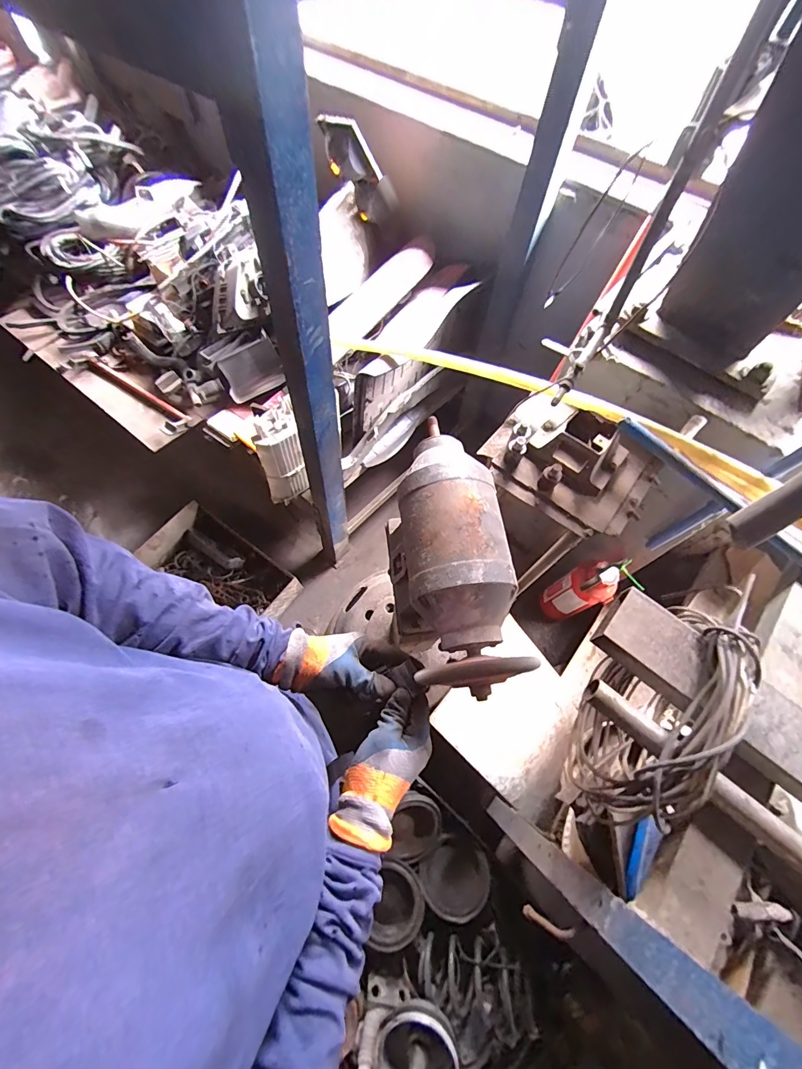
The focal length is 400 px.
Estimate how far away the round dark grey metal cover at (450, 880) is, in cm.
114.9
